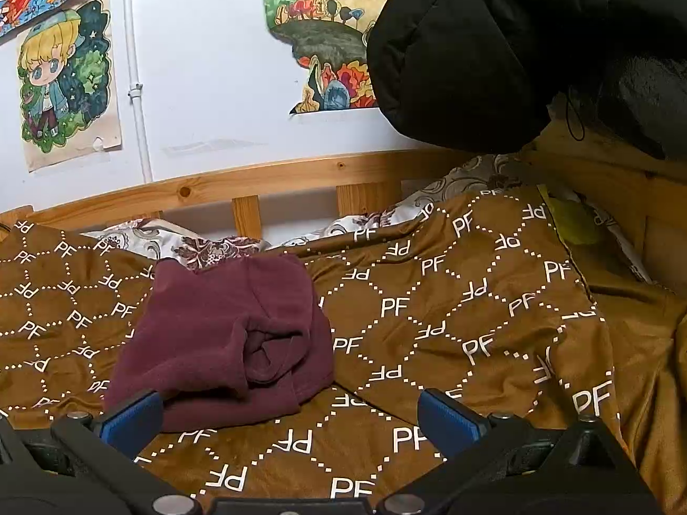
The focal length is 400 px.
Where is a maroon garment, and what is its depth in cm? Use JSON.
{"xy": [234, 341], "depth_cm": 34.4}
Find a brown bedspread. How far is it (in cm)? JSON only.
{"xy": [471, 302], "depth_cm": 39.8}
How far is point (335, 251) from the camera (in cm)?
55.8
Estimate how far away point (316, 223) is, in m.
0.730
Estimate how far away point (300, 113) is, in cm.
69.4
